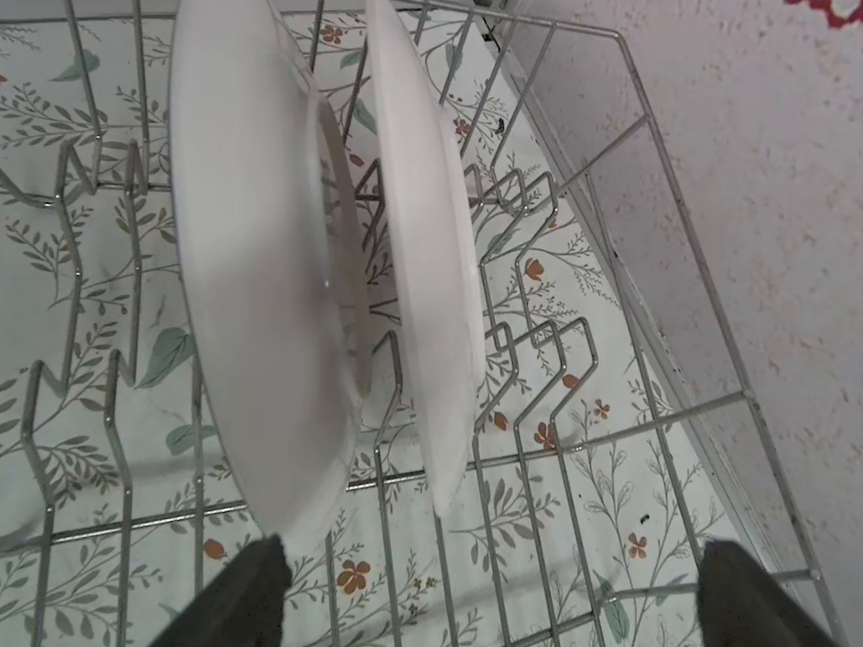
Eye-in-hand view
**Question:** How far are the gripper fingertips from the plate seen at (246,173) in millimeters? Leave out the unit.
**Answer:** 105

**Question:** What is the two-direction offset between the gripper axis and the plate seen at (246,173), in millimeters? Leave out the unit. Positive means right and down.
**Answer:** (-61, -40)

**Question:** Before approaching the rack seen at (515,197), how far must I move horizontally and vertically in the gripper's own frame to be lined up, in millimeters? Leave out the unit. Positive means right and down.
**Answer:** (+18, +61)

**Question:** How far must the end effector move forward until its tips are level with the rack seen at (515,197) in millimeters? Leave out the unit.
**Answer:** 316

